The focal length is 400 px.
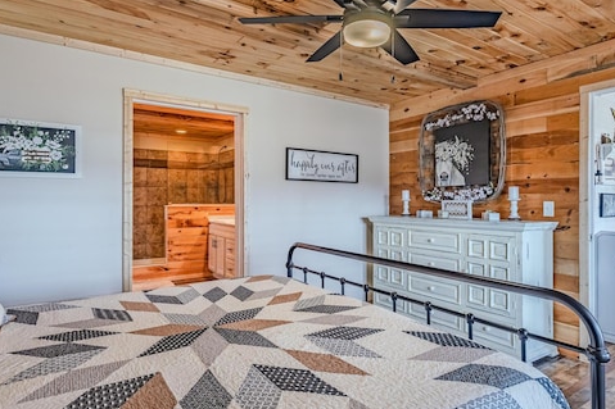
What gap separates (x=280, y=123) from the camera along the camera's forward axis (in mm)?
3892

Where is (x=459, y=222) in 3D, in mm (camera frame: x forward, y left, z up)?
(3342, -1297, -151)

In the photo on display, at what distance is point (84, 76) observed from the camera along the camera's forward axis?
298 cm

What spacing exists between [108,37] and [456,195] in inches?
128

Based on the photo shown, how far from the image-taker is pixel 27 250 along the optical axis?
281 centimetres

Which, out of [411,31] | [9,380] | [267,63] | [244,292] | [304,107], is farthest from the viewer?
[304,107]

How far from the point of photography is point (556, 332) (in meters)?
3.13

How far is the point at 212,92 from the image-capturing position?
11.6 feet

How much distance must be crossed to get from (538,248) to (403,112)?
2.12 metres

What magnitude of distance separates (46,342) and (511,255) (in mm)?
2893

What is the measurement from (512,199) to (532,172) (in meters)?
0.29

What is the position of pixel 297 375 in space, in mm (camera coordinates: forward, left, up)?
(1171, 28, -497)

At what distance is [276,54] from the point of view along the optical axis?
3145 millimetres

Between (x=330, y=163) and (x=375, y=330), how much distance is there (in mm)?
2788

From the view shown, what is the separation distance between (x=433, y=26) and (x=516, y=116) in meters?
1.93

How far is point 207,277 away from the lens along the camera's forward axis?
19.5ft

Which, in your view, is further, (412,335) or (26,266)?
(26,266)

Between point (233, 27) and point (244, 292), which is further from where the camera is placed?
point (233, 27)

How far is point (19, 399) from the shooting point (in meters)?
1.05

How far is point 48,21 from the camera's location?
2.63 meters

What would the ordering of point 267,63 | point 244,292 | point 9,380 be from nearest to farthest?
point 9,380 < point 244,292 < point 267,63

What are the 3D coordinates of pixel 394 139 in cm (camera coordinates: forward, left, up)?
(460, -103, 77)

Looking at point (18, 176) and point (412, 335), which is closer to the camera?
point (412, 335)
